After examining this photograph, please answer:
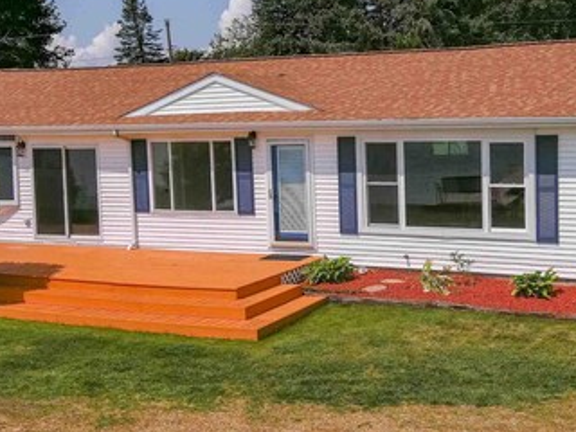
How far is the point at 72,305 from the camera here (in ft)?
40.6

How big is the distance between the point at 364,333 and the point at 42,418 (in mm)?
4156

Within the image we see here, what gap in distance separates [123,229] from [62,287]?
3.20m

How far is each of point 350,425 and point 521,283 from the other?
17.4ft

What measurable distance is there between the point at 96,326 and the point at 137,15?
62275mm

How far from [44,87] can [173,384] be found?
41.1ft

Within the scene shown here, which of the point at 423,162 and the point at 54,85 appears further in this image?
the point at 54,85

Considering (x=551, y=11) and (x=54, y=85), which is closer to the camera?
(x=54, y=85)

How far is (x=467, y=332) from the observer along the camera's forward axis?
405 inches

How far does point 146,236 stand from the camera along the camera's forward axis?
15730 mm

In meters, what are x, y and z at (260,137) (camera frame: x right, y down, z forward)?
(-0.48, -1.38, 14.34)

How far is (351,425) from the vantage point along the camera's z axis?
286 inches

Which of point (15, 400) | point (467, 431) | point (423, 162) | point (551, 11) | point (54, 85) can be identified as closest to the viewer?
point (467, 431)

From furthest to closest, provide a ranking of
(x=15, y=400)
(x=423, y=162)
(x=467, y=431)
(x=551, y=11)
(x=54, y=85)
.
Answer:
1. (x=551, y=11)
2. (x=54, y=85)
3. (x=423, y=162)
4. (x=15, y=400)
5. (x=467, y=431)

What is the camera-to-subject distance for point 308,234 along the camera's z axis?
14267 millimetres

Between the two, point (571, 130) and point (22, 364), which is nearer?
point (22, 364)

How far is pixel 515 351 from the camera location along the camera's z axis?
30.7 ft

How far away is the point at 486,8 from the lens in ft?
161

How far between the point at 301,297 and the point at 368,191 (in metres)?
2.40

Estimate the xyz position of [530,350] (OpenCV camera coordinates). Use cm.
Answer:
(285, 158, 940)

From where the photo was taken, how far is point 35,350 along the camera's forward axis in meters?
10.5

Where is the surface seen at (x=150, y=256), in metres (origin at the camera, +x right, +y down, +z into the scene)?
(-2.44, 0.71, 14.86)

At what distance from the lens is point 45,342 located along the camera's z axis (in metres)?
10.8
